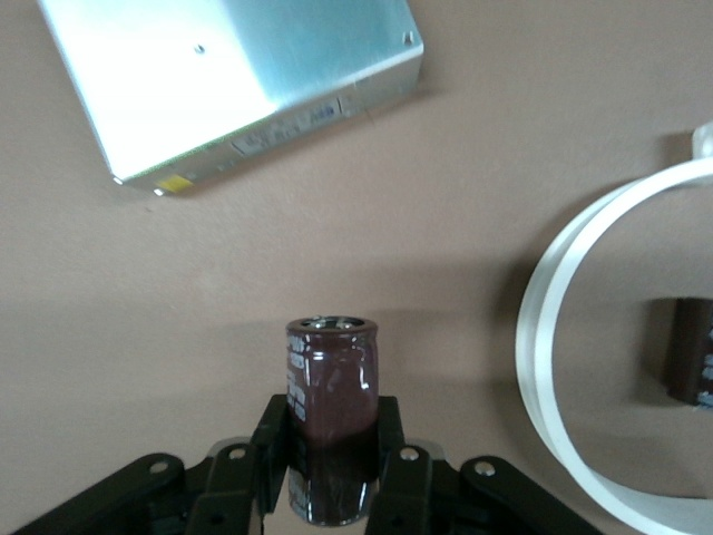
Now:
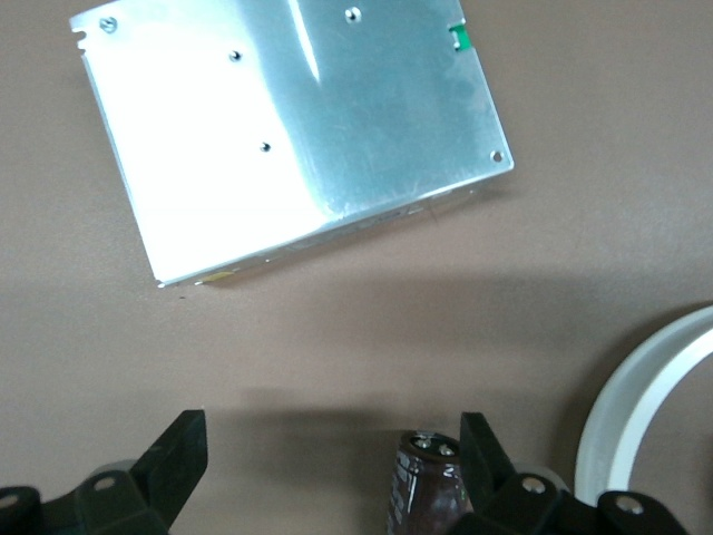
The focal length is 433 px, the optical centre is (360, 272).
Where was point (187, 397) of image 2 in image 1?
[160, 299]
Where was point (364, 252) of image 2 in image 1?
[309, 155]
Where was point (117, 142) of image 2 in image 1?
[68, 54]
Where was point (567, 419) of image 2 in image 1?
[506, 296]
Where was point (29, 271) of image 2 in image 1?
[8, 196]
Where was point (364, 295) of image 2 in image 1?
[312, 195]
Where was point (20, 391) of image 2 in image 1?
[11, 304]
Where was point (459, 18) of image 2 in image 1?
out of view
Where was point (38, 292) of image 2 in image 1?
[18, 214]
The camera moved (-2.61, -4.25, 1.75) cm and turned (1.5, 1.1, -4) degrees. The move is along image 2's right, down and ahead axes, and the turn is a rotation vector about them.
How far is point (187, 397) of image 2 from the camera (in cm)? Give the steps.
Same point in image 1: (160, 299)
Lens distortion: small
Without the rotation = (160, 299) rotated by (-1.5, -1.1, 4) degrees = (148, 296)
Parallax in y = 296 - 397 = -101 px
Pixels from centre = 296 - 272 = 24 px
Depth = (focal length · move down - pixels from centre · move ahead) / parallax = (433 · (-4.25) - 24 · 1.75) / (-101) = (-1840.25 - 42) / (-101) = -1882.25 / (-101) = 18.6 cm
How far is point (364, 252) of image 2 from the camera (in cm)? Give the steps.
Same point in image 1: (309, 155)
Lens distortion: small
Without the rotation = (309, 155) rotated by (-1.5, -1.1, 4) degrees = (309, 163)
Parallax in y = 163 - 252 = -89 px
Pixels from centre = 163 - 272 = -109 px
Depth = (focal length · move down - pixels from centre · move ahead) / parallax = (433 · (-4.25) - (-109) · 1.75) / (-89) = (-1840.25 - (-190.75)) / (-89) = -1649.5 / (-89) = 18.5 cm
